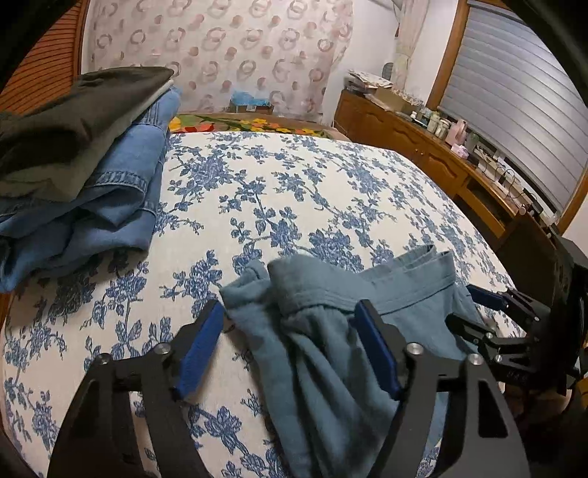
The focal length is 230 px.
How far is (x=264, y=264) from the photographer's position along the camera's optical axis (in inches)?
6.65

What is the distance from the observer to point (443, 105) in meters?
1.299

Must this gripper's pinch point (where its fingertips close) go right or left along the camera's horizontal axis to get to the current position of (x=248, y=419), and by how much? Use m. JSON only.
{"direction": "left", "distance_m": 0.022}

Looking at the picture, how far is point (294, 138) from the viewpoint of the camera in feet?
1.136

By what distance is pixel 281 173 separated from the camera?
0.260m

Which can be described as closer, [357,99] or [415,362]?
[415,362]

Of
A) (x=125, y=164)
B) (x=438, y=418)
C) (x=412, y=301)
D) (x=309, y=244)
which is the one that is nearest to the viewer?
(x=438, y=418)

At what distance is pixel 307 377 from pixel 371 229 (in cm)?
17.6

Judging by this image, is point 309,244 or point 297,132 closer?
point 309,244

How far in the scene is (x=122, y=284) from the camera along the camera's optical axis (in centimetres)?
12.9

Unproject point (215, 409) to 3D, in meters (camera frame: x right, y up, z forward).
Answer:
(-0.040, -0.087, 0.097)

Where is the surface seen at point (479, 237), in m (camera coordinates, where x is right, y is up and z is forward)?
(0.354, 0.020, 0.314)

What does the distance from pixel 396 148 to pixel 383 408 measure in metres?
1.730

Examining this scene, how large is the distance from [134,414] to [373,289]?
176 millimetres

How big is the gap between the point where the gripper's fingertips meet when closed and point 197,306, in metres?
0.058

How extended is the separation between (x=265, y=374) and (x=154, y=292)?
9.1 centimetres

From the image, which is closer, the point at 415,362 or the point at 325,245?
the point at 415,362

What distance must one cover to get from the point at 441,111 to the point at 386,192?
187.6cm

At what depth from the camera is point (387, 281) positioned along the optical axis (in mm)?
163

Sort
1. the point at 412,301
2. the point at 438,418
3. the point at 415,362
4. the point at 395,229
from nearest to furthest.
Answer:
the point at 415,362 < the point at 438,418 < the point at 412,301 < the point at 395,229

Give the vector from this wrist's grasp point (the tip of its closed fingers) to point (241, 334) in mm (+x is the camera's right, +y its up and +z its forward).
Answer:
(-29, -18, 1)

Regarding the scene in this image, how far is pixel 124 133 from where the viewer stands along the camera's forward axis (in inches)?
4.94

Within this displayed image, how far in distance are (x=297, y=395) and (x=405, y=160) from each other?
0.508m

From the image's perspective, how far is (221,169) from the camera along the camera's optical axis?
0.241 metres

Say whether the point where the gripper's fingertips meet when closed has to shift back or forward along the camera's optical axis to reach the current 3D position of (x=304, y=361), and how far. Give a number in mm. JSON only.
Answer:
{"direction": "back", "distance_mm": 32}

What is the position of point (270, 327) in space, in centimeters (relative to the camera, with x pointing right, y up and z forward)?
(-0.9, -4.1, 11.4)

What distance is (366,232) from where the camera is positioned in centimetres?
22.5
